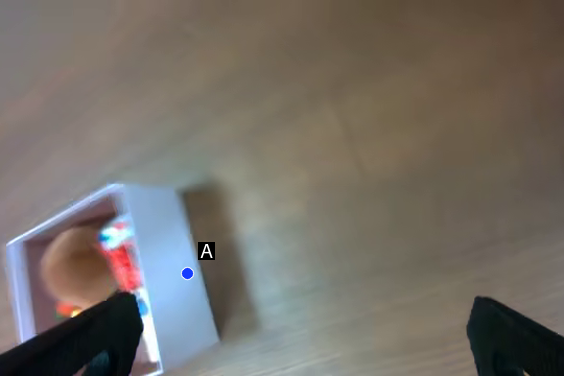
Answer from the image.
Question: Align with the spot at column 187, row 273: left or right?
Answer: left

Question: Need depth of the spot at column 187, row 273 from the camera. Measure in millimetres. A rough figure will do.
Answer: 385

